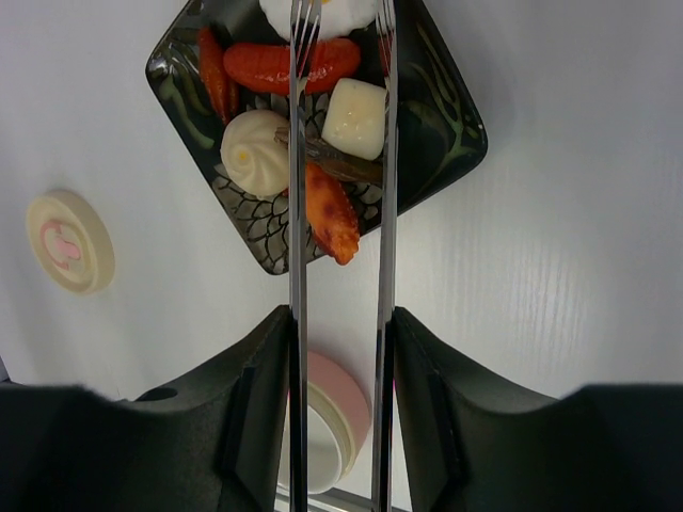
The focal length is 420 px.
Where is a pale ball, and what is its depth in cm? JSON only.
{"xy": [254, 153], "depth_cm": 27.0}
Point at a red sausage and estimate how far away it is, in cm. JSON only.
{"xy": [326, 64], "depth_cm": 24.5}
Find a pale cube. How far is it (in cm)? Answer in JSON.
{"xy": [354, 117], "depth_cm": 24.7}
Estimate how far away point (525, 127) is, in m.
0.238
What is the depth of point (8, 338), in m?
0.624
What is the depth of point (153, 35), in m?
0.325
